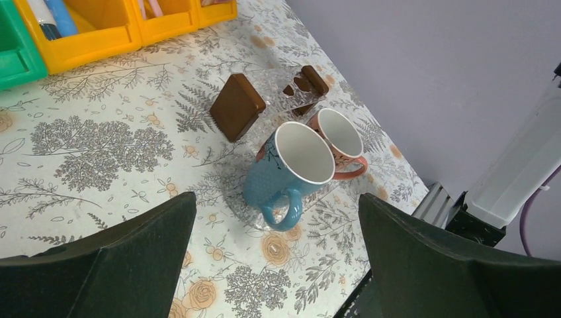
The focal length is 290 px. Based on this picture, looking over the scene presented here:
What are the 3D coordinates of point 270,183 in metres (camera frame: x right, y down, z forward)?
(-0.013, 0.023, 0.307)

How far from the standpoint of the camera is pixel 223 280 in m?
0.299

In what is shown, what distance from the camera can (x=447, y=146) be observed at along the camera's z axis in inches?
28.28

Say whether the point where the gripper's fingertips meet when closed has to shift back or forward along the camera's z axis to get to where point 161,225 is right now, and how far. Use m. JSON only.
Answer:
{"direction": "back", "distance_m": 0.042}

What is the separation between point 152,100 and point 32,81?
0.388ft

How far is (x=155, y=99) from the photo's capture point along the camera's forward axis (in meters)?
0.371

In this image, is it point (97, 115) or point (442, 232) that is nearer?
point (442, 232)

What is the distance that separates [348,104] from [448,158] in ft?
0.977

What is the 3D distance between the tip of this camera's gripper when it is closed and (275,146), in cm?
14.3

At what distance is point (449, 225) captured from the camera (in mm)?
427

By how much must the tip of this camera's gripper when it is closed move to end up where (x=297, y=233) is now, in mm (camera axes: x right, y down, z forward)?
(23, 79, 241)

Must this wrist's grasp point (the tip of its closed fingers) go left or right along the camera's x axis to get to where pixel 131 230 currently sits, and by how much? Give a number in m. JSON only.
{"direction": "left", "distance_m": 0.047}

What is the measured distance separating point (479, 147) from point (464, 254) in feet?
2.443

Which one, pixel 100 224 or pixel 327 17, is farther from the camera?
pixel 327 17

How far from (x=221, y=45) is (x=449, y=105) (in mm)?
555

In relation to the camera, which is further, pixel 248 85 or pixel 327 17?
pixel 327 17

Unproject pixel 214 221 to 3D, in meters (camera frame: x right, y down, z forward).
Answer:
(-0.078, 0.069, 0.329)

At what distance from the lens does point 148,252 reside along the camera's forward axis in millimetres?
97

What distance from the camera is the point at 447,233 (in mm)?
94

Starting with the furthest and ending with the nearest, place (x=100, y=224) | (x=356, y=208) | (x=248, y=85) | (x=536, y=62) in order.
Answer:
(x=536, y=62)
(x=356, y=208)
(x=248, y=85)
(x=100, y=224)

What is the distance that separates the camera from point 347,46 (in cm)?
80.3

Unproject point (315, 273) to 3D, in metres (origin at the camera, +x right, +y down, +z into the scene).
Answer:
(0.044, 0.146, 0.372)

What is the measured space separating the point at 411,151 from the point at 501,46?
0.302 meters

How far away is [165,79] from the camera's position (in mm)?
400

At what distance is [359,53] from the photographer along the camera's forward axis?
0.788 metres

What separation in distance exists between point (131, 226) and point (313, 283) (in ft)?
1.022

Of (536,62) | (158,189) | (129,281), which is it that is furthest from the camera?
(536,62)
